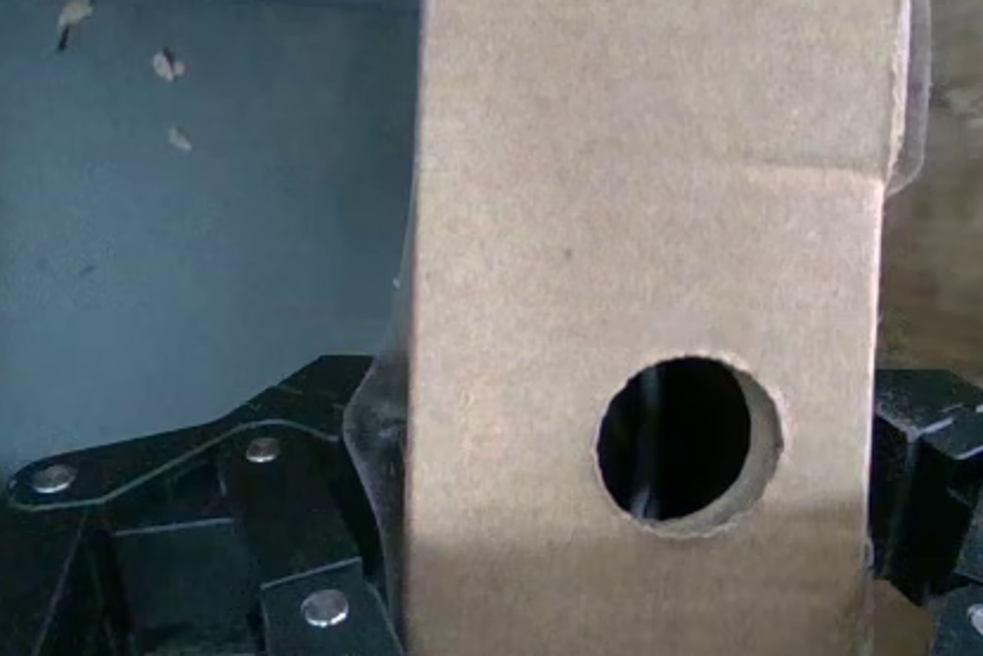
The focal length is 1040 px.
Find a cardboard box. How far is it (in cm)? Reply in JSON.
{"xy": [659, 72], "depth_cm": 10.7}
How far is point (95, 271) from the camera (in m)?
0.335
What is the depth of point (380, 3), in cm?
34.0
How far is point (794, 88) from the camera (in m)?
0.109
